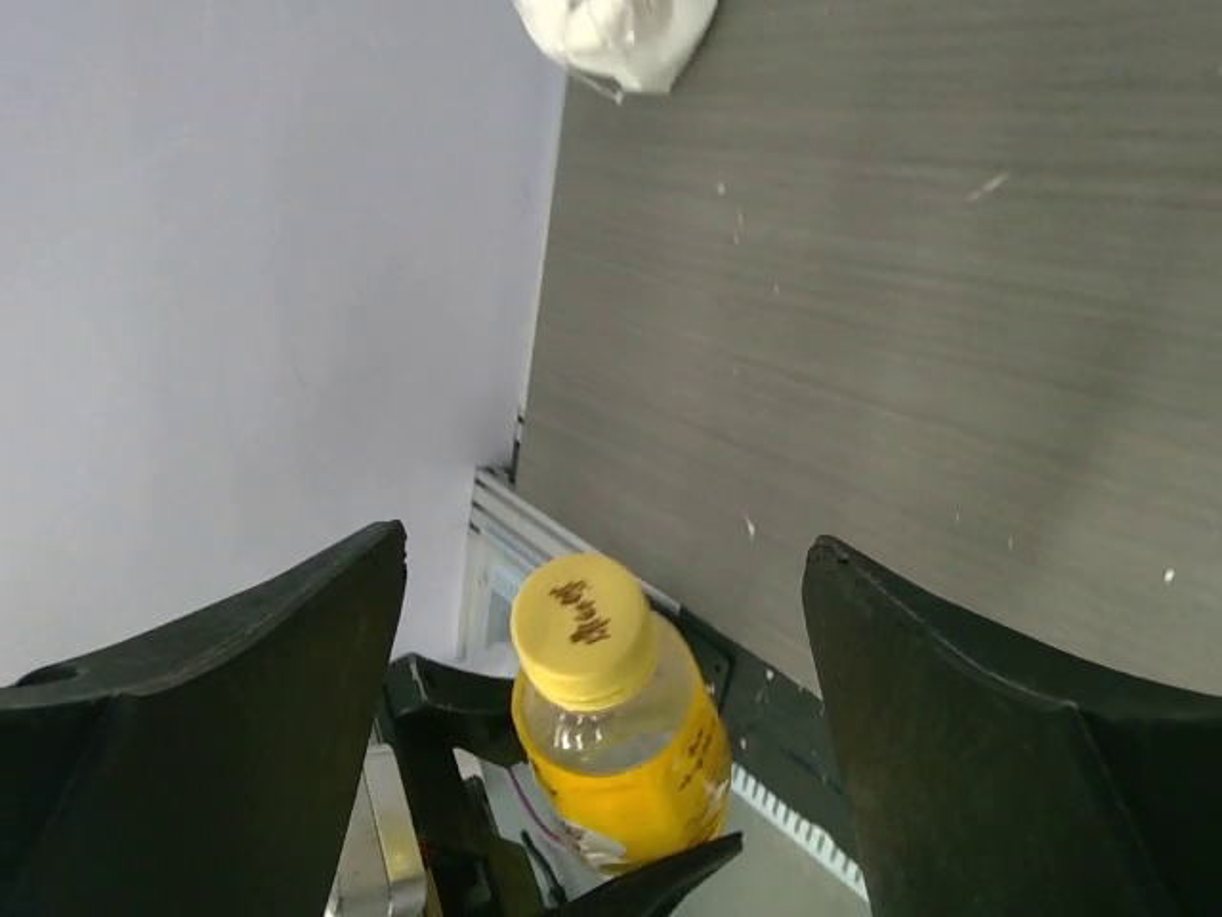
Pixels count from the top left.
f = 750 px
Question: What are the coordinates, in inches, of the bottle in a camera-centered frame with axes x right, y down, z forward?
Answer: (0.1, 2.7, 7.4)

